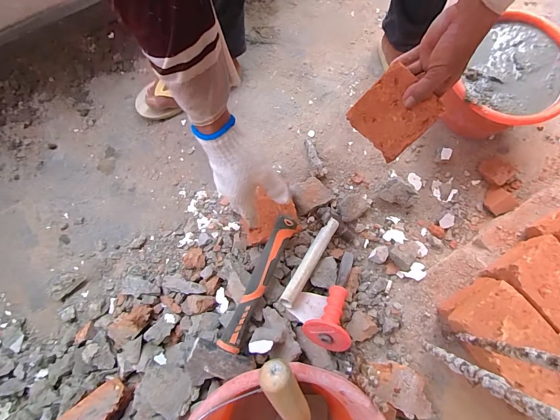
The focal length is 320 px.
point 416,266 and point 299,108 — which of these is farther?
point 299,108

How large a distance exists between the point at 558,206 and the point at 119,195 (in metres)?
0.893

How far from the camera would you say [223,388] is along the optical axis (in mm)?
365

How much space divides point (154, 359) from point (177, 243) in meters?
0.217

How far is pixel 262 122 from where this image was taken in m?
0.739

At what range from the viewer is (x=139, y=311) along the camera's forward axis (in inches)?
23.27

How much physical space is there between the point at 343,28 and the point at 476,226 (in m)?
0.580

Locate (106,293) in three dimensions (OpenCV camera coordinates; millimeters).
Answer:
(-341, 165, 642)

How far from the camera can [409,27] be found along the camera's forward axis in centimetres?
63.2

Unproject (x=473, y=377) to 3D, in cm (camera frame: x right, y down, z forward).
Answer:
(17.7, 15.3, 28.6)

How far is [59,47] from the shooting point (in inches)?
30.72

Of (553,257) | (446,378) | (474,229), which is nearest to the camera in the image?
(553,257)

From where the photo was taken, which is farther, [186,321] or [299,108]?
[299,108]

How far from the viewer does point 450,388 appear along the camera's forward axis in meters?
0.536

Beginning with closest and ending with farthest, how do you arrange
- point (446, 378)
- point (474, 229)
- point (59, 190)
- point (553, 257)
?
point (553, 257)
point (446, 378)
point (474, 229)
point (59, 190)

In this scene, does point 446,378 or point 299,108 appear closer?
point 446,378

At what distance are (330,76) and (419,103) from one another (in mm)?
387

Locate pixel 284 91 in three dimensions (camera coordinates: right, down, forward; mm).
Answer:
(13, -284, 763)

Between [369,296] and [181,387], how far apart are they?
355 mm

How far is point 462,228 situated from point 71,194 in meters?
0.833

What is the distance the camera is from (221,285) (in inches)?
24.07

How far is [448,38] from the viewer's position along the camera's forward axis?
15.27 inches

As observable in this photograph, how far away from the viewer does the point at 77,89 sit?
77.9 centimetres
